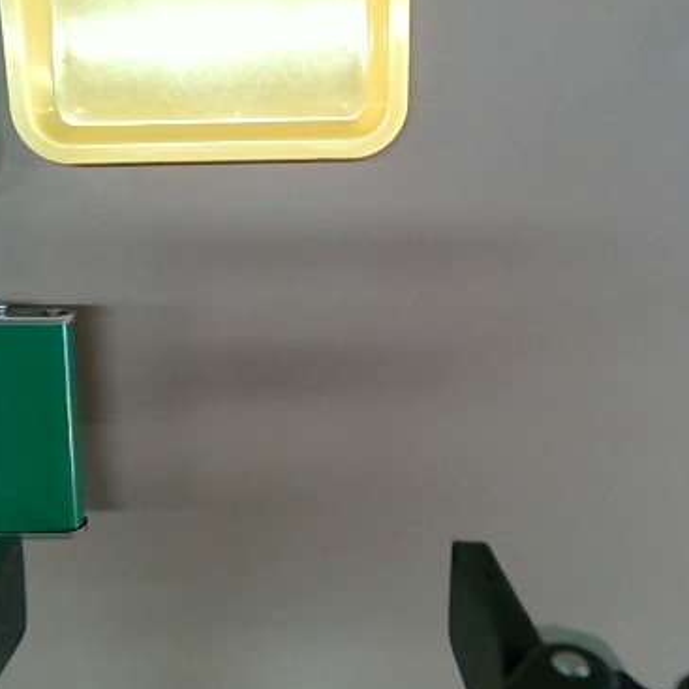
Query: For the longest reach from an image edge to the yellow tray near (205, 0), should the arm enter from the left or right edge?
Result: right
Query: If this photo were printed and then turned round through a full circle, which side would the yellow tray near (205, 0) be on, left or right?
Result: left
